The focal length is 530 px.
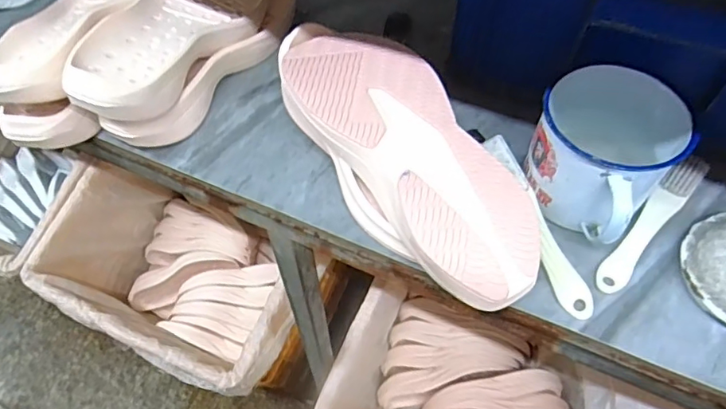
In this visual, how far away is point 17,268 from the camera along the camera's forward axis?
3.121ft

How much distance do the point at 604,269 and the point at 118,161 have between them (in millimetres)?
462

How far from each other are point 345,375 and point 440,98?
52.8 cm

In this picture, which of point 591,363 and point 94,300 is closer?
point 591,363

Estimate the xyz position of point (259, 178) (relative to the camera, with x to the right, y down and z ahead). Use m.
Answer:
(-0.095, -0.024, 0.486)

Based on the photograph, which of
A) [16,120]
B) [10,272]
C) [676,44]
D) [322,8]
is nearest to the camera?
[676,44]

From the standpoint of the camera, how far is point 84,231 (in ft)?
3.392

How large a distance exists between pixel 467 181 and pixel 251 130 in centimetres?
23.0

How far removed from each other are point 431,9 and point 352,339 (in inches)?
19.15

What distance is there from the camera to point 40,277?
0.942 metres

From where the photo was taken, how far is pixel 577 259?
432 mm

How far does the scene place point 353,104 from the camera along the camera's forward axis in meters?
0.427

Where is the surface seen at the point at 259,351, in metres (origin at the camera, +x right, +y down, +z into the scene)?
(-0.167, 0.234, 0.846)

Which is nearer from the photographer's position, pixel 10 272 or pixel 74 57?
pixel 74 57

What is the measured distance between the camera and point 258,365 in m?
0.848

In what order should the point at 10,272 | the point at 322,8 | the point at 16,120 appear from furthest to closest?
the point at 10,272 → the point at 322,8 → the point at 16,120

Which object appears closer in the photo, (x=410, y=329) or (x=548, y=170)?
(x=548, y=170)

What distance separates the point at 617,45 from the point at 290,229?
12.12 inches

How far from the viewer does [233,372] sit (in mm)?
831

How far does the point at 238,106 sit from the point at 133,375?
1088 millimetres

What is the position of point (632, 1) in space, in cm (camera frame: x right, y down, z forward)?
(20.3, -15.3, 40.8)

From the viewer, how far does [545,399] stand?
1.031m

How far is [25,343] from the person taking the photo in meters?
1.400
